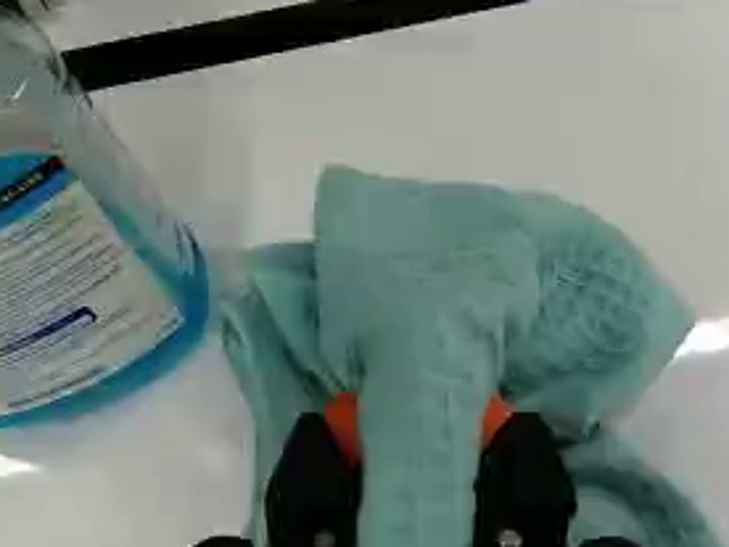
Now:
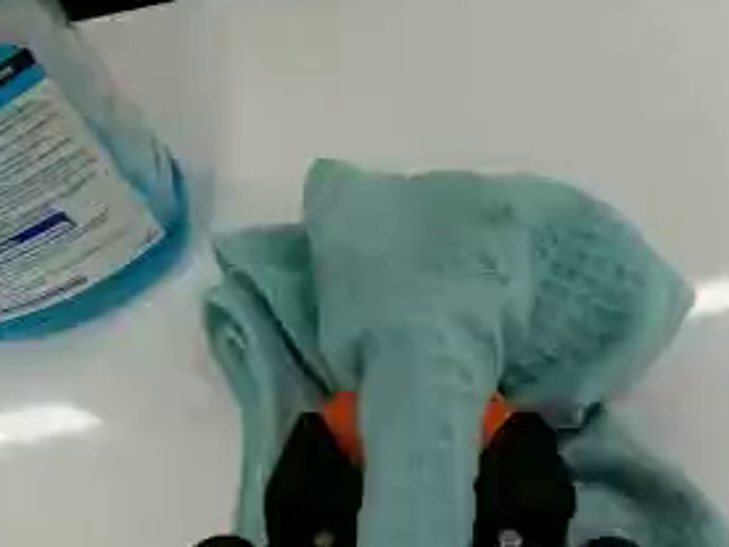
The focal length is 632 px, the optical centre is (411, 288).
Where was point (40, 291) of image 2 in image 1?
[58, 382]
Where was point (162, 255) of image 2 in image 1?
[182, 341]
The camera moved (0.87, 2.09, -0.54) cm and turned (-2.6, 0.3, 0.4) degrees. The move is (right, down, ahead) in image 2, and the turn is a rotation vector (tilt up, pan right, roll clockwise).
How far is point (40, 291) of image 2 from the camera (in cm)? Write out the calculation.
In image 1: (58, 382)
Lens distortion: small
Without the rotation = (58, 382) rotated by (2.6, -0.3, -0.4) degrees = (56, 356)
Parallax in y = 356 − 291 = 65 px
Pixels from centre = 356 − 288 = 68 px
Depth = (focal length × move down − pixels from centre × move ahead) / parallax = (632 × 2.09 − 68 × (-0.54)) / 65 = (1320.88 − (-36.72)) / 65 = 1357.6 / 65 = 20.9 cm
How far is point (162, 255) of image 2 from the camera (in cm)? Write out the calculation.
In image 1: (182, 341)
Lens distortion: small
Without the rotation = (182, 341) rotated by (2.6, -0.3, -0.4) degrees = (179, 314)
Parallax in y = 314 − 255 = 59 px
Pixels from centre = 314 − 288 = 26 px
Depth = (focal length × move down − pixels from centre × move ahead) / parallax = (632 × 2.09 − 26 × (-0.54)) / 59 = (1320.88 − (-14.04)) / 59 = 1334.92 / 59 = 22.6 cm
